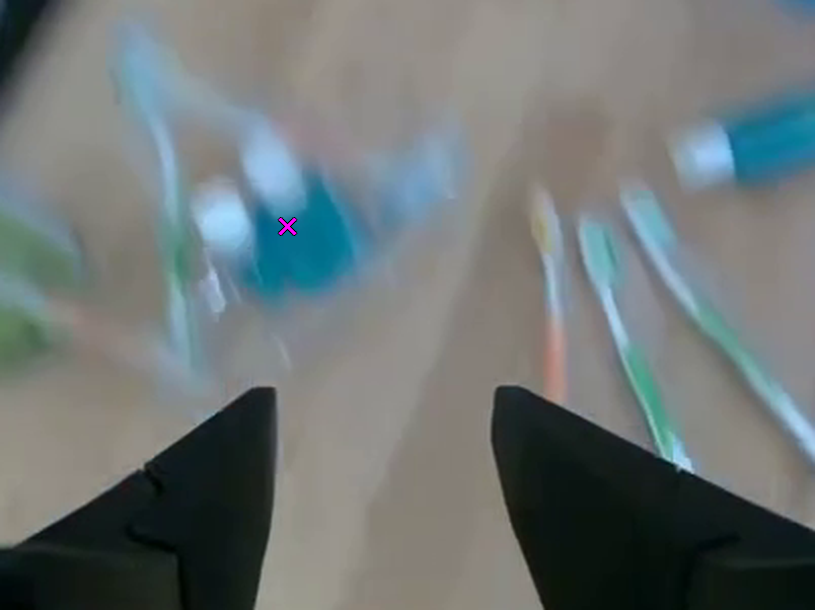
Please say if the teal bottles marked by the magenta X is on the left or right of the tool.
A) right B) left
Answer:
B
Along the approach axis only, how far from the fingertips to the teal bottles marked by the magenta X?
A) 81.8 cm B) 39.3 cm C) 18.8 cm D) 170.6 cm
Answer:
C
